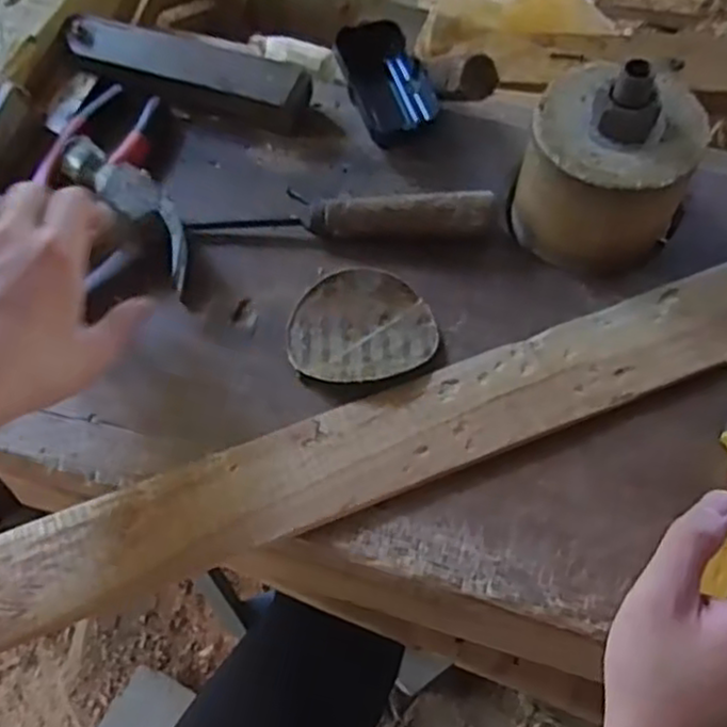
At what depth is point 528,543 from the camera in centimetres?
40.5

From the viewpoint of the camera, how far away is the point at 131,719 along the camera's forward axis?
99.3 centimetres

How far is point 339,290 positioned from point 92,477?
192mm

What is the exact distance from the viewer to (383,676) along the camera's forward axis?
24.94 inches

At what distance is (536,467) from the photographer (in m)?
0.428

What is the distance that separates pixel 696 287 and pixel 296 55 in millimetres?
343

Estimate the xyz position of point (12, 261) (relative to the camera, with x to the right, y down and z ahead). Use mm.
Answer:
(-170, -46, 368)

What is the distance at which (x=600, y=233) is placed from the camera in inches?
18.15

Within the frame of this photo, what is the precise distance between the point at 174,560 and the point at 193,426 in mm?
88

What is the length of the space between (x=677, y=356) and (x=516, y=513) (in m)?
0.140

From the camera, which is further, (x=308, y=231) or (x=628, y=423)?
(x=308, y=231)

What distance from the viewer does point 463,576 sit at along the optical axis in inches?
15.53

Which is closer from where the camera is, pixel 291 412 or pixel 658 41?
pixel 291 412

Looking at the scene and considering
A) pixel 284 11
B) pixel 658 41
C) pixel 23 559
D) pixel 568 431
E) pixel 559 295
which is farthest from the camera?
pixel 284 11

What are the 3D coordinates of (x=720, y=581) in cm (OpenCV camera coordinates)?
(18.7, 11.6, 38.3)

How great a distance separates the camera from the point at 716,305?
0.477m

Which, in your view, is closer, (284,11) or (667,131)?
(667,131)

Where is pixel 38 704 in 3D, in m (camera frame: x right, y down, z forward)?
(-0.486, 0.512, 1.040)

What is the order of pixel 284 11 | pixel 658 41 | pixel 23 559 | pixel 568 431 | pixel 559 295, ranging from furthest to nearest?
pixel 284 11
pixel 658 41
pixel 559 295
pixel 568 431
pixel 23 559

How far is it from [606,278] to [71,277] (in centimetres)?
32.2

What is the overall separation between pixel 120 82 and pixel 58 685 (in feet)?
2.854

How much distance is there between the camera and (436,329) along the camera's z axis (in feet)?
1.562

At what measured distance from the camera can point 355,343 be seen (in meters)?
0.471
